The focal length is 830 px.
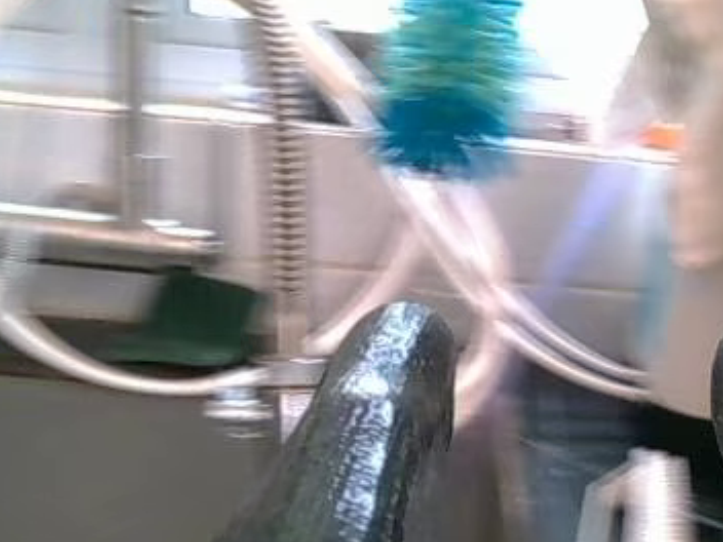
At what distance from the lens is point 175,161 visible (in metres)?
0.46

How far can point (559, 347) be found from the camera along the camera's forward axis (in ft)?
1.38

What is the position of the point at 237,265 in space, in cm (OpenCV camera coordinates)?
(-7.1, -0.3, 48.0)

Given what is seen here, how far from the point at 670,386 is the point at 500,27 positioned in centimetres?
17.6

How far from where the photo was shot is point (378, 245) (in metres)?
0.47

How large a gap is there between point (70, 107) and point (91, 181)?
0.04 meters

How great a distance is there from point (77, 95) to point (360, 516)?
46.8 cm

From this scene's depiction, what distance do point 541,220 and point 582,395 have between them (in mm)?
101

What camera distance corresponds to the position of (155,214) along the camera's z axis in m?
0.46

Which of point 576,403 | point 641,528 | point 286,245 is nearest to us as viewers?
point 641,528

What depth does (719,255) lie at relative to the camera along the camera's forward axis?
0.33m

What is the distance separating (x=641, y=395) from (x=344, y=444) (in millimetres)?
347

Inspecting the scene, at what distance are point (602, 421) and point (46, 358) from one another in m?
0.29

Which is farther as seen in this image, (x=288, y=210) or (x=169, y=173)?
(x=169, y=173)

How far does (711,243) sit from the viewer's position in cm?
32.6

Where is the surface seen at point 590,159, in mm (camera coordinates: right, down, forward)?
(127, -63, 445)

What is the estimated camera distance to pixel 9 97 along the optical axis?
48.3cm

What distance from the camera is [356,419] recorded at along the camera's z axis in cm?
6.9

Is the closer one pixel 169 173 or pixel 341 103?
pixel 341 103

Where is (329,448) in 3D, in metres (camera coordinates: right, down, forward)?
(-0.003, 0.014, 0.066)

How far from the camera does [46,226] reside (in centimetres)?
44.5

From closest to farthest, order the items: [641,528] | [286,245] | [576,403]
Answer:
1. [641,528]
2. [286,245]
3. [576,403]

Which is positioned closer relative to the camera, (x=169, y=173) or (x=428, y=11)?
(x=428, y=11)
